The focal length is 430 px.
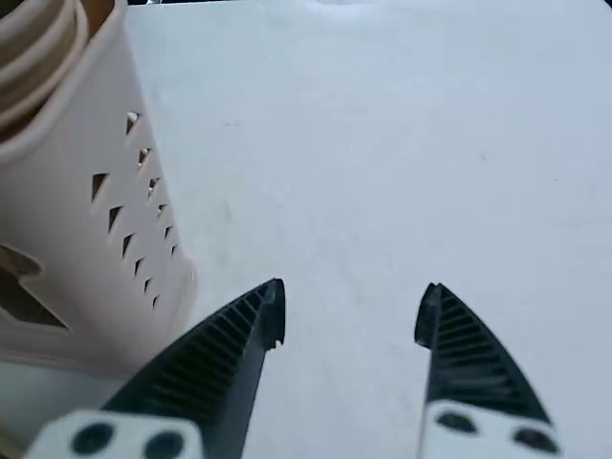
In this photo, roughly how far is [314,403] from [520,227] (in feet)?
0.562

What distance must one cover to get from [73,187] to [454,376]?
10.1cm

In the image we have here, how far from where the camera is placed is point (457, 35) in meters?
0.394

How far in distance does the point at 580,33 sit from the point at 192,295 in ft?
1.375

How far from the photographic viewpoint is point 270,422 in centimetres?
20.5

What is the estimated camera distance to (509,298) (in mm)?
248

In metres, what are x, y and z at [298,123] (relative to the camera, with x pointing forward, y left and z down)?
(0.319, 0.001, -0.073)

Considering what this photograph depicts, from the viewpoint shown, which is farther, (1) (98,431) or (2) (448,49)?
(2) (448,49)

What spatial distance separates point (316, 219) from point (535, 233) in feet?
0.456

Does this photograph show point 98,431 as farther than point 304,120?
No

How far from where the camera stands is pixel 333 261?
25.3 cm

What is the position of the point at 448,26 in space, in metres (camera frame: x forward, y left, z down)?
(0.402, -0.136, -0.181)

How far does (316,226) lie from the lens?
0.266m

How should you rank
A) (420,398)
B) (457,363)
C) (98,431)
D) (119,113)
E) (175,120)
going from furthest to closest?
(175,120) → (420,398) → (119,113) → (457,363) → (98,431)

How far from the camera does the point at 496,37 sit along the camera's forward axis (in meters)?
0.395

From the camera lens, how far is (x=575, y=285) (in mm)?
255

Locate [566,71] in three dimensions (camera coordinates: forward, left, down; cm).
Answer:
(37.0, -22.6, -12.9)

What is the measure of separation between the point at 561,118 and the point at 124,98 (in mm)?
330

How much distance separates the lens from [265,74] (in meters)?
0.349

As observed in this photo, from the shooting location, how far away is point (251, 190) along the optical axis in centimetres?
28.1

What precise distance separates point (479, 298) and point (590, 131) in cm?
18.3

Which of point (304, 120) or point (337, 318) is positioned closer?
point (337, 318)

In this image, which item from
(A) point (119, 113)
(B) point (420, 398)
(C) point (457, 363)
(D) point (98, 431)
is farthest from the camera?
(B) point (420, 398)
